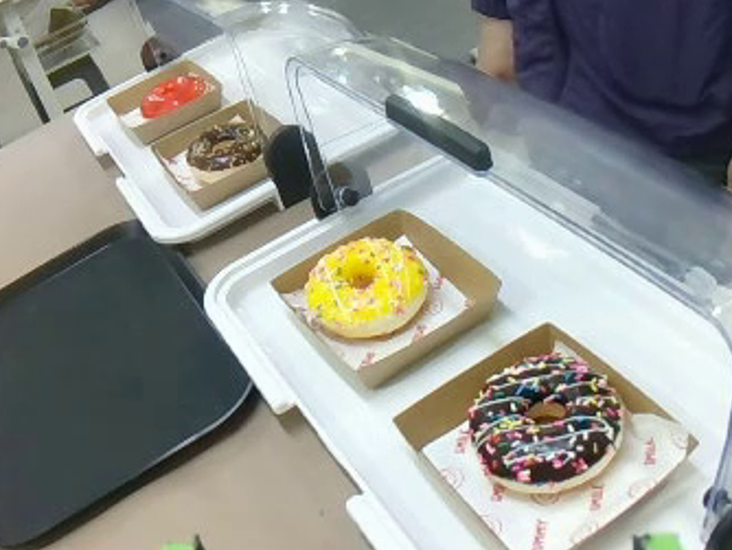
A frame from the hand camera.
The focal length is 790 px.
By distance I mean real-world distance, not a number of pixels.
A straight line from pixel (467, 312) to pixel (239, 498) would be 205 millimeters long.
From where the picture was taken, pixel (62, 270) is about 788 millimeters away.
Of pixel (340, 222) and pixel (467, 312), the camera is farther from pixel (340, 222).
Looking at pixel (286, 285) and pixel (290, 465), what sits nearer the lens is pixel (290, 465).
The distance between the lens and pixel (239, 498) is 513 millimeters.
